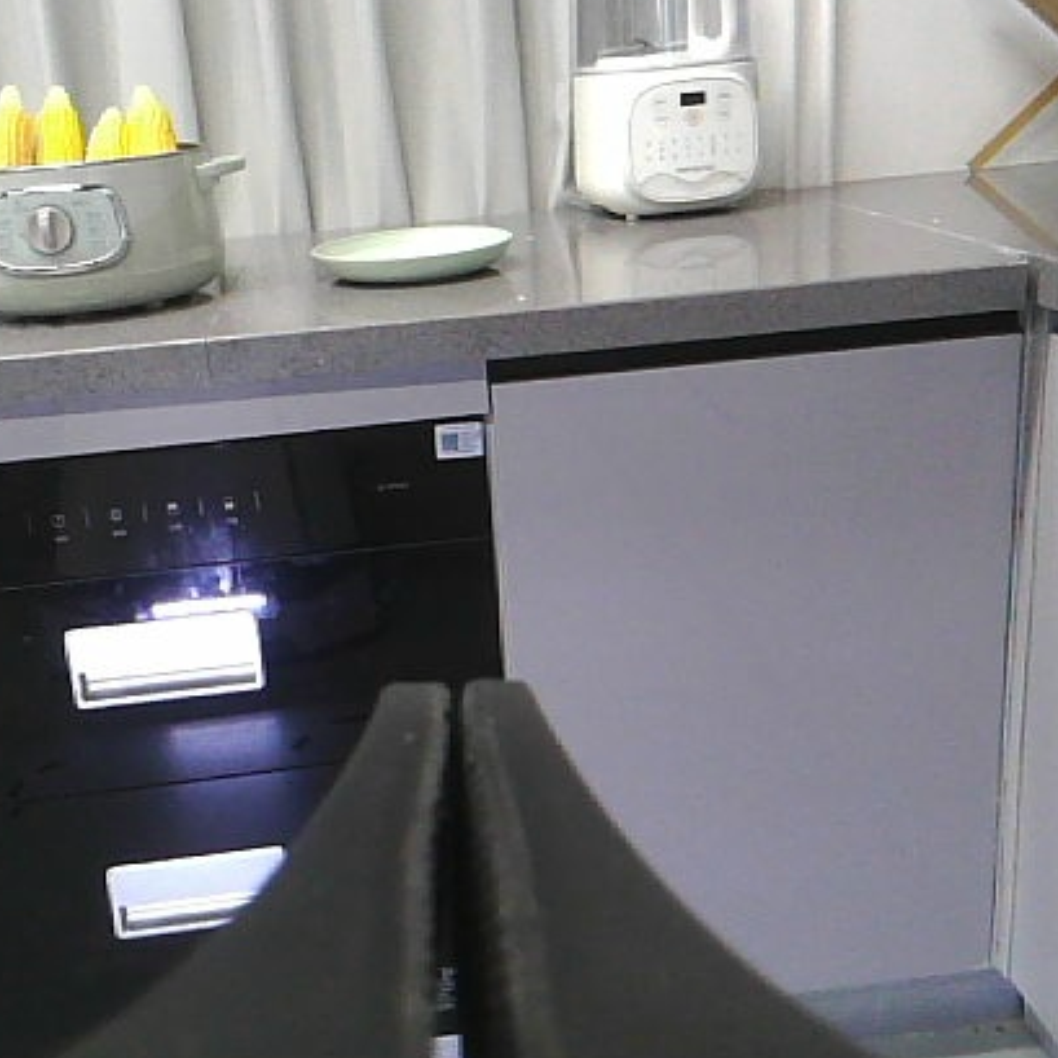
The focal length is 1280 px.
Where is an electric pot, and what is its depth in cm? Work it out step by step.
Position in the image: (40, 239)
Edges: (75, 165), (87, 312)
Span in pixels = √((87 - 75)² + (312 - 165)²) = 147 px
Actual span ≈ 12.6 cm
Depth = focal length · actual span / span in pixels = 1280 · 12.6 / 147 = 109.7 cm
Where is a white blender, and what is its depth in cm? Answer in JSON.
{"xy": [660, 37], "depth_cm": 152.2}
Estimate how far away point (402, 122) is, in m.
1.637
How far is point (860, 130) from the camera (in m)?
1.683
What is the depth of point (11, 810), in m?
1.172
